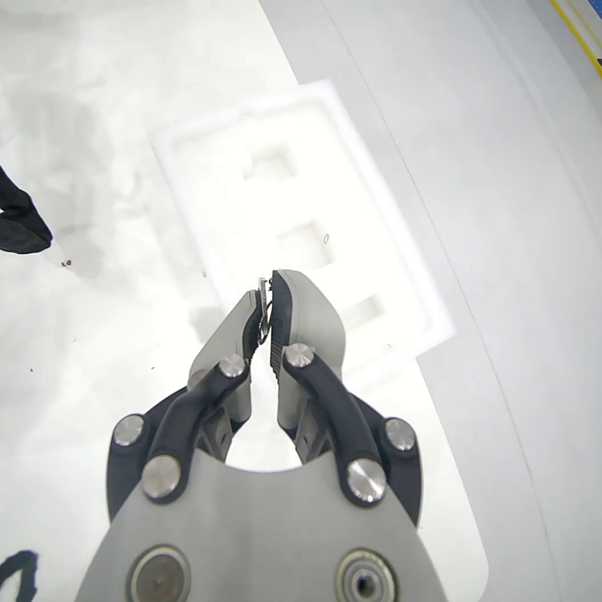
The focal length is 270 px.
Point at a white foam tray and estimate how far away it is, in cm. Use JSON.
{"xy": [276, 180], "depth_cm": 27.3}
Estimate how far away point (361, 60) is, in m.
1.18
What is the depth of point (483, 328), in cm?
103.3
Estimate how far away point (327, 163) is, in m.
0.28
